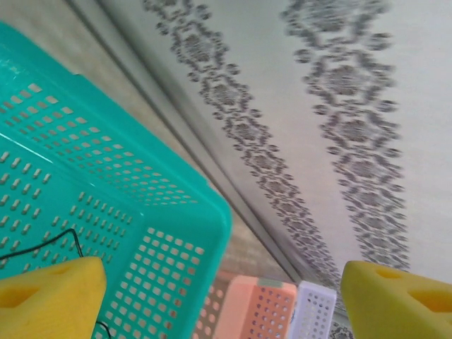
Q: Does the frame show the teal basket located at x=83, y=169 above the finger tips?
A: Yes.
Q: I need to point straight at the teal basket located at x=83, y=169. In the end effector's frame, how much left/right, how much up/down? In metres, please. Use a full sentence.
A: Aligning the claw with the teal basket located at x=83, y=169 in gripper coordinates takes 0.130 m to the left and 0.039 m down.
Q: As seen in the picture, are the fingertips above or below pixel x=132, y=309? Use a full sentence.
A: In the picture, the fingertips are above pixel x=132, y=309.
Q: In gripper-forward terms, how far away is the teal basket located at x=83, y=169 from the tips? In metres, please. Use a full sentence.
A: The fingertips would come level with the teal basket after a forward move of 0.163 m.
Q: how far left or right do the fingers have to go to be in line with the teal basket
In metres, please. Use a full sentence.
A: I need to move sideways to line up with the teal basket, and the move is 0.130 m to the left.
